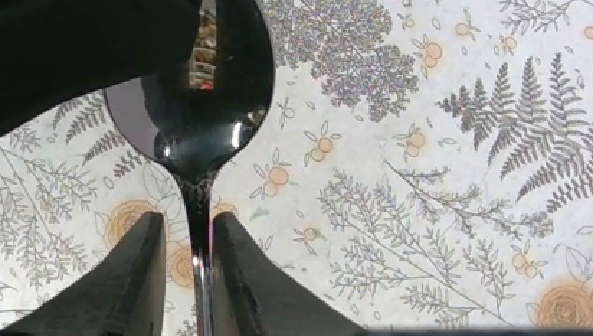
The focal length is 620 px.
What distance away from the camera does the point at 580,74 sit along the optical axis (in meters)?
0.449

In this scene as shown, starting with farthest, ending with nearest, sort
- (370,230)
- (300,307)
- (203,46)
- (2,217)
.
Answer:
(370,230)
(2,217)
(203,46)
(300,307)

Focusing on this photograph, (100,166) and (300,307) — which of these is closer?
(300,307)

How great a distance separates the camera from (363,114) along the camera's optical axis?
0.421 meters

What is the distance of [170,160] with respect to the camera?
0.416 feet

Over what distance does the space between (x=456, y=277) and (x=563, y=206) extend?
0.086 m

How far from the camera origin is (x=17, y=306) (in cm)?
37.8

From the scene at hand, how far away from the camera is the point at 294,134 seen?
0.412m

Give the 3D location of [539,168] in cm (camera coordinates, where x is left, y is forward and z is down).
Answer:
(-15.7, 44.4, 0.0)

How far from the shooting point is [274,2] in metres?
0.409

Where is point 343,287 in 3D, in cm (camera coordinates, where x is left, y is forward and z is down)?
(-2.8, 41.9, 7.8)

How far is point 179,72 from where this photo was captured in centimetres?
11.8

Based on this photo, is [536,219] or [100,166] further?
[536,219]

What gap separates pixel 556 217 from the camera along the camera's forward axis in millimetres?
447

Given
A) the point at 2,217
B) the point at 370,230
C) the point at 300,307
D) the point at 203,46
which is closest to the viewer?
the point at 300,307

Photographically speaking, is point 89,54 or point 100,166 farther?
point 100,166

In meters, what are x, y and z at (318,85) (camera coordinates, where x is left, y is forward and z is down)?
(-0.013, 0.415, -0.054)

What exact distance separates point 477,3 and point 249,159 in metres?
0.184

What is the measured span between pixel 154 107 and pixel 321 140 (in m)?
0.297

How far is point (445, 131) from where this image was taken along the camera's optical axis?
43.2 centimetres

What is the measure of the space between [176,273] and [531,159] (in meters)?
0.247

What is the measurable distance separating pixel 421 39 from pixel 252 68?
32.4cm

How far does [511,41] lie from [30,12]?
0.403 m
